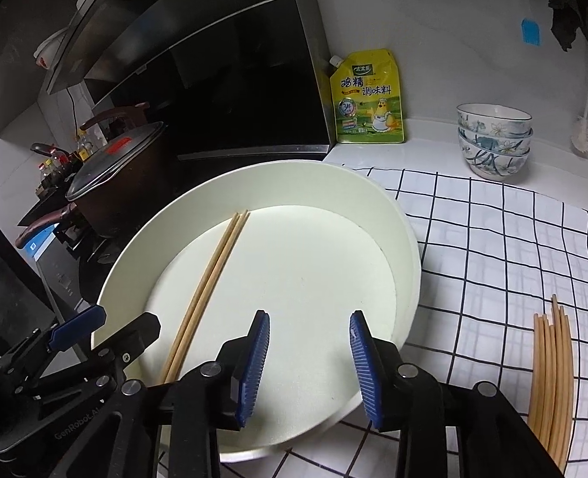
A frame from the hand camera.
- How far apart are the surface at x=279, y=227 and the dish at x=402, y=240 in real space, point to point in millimetres?
= 153
- How far are the surface at x=210, y=224 and the surface at x=99, y=248 from each other in millimetres?
= 199
- How far is the dish at x=402, y=240 from me, looking through this camera in millimetres?
= 182
- How far does the camera sit from the surface at x=349, y=301 in millimetres?
= 213
- Find the distance between the surface at x=453, y=311 and the camera. (in millimetres)
= 200
